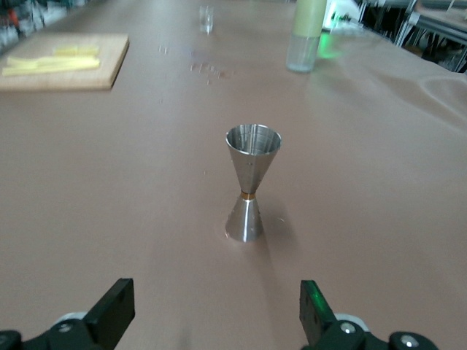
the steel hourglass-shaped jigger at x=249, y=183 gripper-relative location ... right: 2 centimeters, up: 5 centimeters and forward: 9 centimeters
